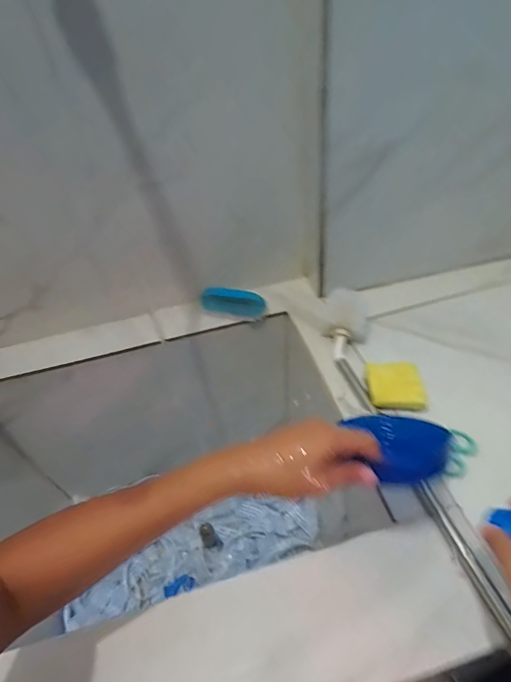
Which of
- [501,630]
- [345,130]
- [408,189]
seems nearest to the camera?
[501,630]

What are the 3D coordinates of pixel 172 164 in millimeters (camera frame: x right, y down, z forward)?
(-133, -283, 662)

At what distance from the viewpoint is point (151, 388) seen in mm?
790

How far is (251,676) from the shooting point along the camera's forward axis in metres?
0.390

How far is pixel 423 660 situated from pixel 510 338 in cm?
50.1

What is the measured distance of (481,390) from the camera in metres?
0.647

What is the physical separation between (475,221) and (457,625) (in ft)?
2.009

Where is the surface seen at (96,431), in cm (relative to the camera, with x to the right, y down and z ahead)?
(-31.1, 17.6, 80.3)

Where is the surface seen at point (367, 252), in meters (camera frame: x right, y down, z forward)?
(0.198, -0.156, 0.729)

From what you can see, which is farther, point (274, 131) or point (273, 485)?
point (274, 131)

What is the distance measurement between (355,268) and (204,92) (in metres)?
0.373

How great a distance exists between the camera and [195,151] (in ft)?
2.221

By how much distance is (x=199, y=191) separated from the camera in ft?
2.451

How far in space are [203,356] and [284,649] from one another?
48.1 cm

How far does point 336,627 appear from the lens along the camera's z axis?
0.405 meters

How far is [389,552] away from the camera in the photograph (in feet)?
1.468

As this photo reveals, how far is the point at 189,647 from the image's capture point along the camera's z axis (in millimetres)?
411

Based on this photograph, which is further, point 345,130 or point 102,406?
point 102,406

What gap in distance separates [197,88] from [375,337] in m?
0.468

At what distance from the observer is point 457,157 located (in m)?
0.639

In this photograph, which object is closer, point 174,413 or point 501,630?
point 501,630

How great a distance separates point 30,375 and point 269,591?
1.683ft

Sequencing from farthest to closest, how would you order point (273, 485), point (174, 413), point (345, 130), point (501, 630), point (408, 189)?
point (174, 413) → point (408, 189) → point (345, 130) → point (501, 630) → point (273, 485)
